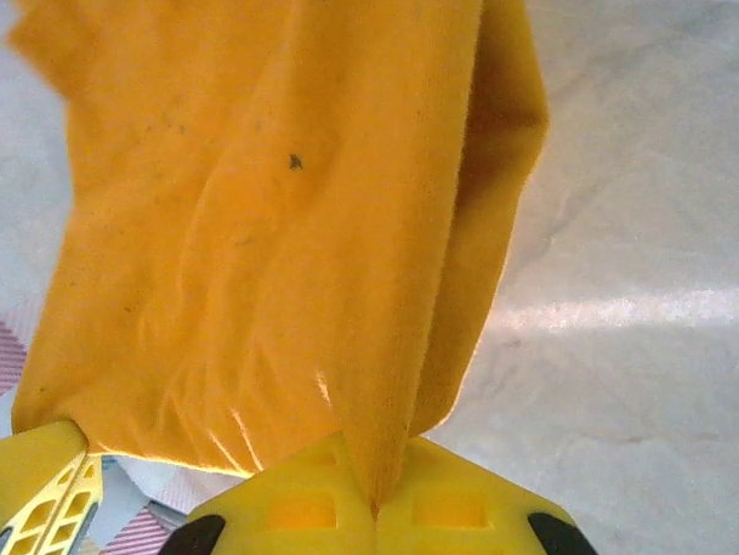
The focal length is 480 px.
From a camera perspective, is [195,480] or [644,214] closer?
[644,214]

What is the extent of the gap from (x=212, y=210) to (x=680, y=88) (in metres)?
0.142

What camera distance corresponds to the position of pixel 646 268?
0.448 feet

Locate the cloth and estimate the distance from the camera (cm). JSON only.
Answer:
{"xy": [262, 220], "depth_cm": 15.7}

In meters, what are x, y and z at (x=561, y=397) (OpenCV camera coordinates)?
(0.072, 0.045, 0.178)

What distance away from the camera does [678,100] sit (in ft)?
0.366

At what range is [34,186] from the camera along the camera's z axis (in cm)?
31.4

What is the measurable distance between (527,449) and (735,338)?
0.096 metres

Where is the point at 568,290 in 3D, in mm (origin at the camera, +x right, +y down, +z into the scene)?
(64, 4, 153)

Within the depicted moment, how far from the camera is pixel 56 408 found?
185 mm

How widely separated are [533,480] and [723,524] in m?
0.068

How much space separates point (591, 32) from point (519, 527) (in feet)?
0.360

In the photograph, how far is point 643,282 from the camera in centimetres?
13.9

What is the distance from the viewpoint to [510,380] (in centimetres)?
18.7

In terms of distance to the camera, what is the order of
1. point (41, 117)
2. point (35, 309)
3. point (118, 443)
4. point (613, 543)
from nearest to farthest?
point (118, 443) < point (613, 543) < point (41, 117) < point (35, 309)

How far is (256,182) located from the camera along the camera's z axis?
152mm

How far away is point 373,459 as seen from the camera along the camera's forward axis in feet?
0.247

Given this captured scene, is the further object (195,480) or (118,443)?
(195,480)
